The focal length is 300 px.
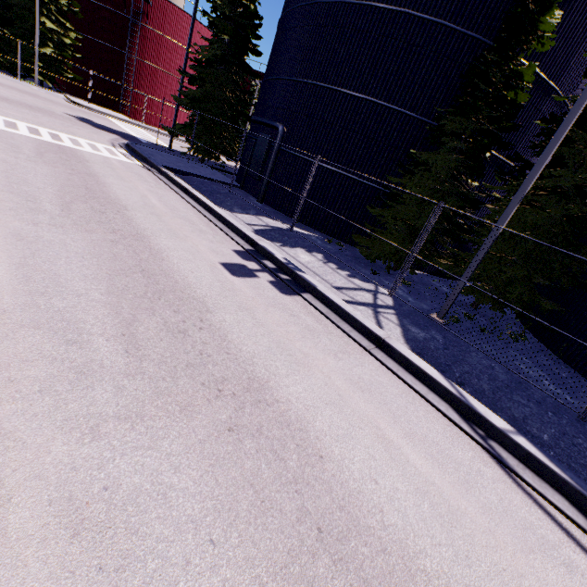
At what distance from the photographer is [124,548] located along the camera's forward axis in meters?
2.13

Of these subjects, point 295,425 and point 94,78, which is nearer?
point 295,425

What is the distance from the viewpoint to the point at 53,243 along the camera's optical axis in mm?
5355

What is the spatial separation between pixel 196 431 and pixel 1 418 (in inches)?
65.3

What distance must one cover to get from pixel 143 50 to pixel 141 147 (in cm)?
2454

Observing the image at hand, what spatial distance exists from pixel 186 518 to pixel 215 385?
4.98 feet

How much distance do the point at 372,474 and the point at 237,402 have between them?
181 cm

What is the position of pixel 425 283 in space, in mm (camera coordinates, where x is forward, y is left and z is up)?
(13323, -5946, 436)

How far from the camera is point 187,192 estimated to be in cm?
1204

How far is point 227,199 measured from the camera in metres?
14.6

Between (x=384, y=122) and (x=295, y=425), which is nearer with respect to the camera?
(x=295, y=425)

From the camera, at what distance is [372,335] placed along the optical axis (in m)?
6.35

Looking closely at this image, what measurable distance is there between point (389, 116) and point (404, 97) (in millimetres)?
838

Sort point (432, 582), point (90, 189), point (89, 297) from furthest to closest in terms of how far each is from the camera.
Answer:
point (90, 189) > point (89, 297) > point (432, 582)

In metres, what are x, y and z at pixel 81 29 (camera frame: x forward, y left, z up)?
(31.21, 22.31, 27.76)

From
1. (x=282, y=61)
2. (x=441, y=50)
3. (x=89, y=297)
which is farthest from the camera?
(x=282, y=61)

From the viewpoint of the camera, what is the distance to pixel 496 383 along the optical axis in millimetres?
6804

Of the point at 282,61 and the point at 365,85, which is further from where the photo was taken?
the point at 282,61

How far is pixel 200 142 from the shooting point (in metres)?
19.5

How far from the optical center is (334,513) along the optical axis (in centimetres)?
290

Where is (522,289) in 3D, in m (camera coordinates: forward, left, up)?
(10.54, -8.18, 0.15)

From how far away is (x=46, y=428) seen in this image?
265cm

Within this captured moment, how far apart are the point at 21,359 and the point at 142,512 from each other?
211 centimetres
